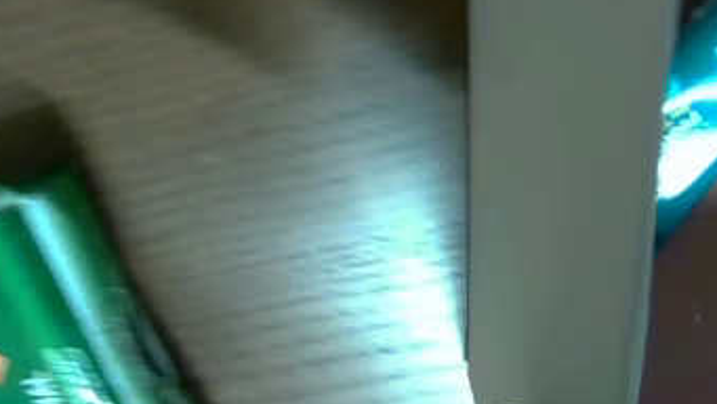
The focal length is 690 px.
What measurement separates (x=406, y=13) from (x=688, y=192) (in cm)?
7.2

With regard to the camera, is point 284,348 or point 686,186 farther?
point 284,348

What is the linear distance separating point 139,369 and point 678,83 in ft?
0.417

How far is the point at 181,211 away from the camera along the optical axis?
15.5 cm

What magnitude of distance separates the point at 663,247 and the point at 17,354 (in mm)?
142

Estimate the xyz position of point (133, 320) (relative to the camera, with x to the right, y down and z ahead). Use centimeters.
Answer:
(-5.0, 2.7, 15.5)

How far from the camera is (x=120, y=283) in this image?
15.6 cm

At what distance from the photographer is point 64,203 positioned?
0.138 m

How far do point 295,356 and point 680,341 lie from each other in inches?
3.84

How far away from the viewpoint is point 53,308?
133mm

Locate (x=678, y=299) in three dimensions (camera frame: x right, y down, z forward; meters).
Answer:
(0.079, 0.024, 0.164)

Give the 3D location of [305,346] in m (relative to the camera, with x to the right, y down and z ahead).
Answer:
(-0.013, 0.036, 0.170)

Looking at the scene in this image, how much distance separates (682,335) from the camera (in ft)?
0.553

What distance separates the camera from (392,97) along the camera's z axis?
0.144 meters

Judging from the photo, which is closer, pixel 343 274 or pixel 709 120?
pixel 709 120

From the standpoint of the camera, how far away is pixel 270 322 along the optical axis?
16.7cm

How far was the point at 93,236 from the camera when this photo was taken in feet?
0.485

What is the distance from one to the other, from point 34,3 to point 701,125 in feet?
0.448

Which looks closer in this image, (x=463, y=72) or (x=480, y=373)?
(x=463, y=72)

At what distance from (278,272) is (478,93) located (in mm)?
62

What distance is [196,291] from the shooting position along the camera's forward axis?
0.163 m
